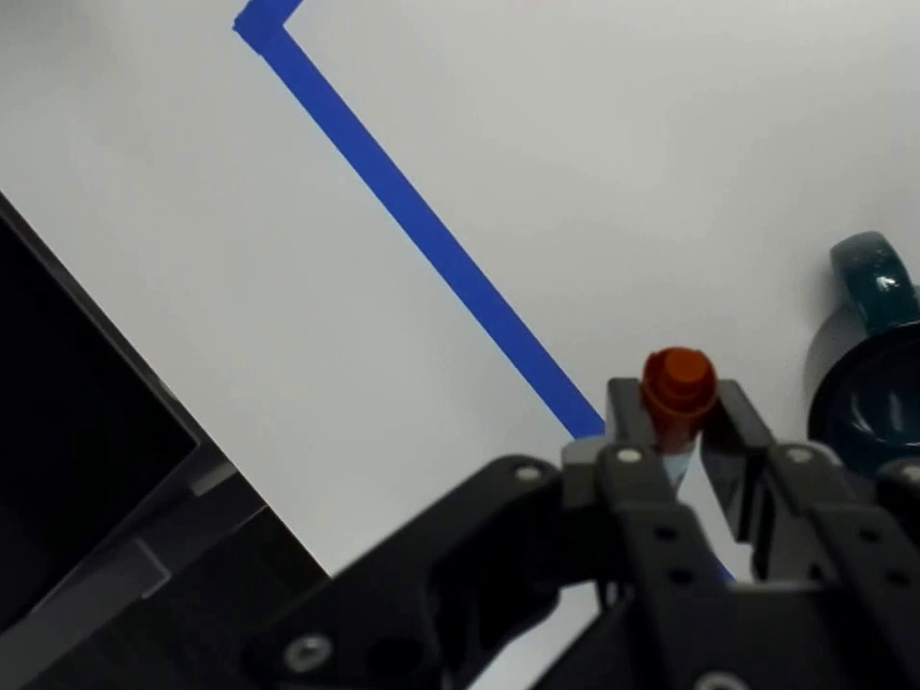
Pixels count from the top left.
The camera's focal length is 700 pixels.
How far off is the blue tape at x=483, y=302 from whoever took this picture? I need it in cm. 43.8 centimetres
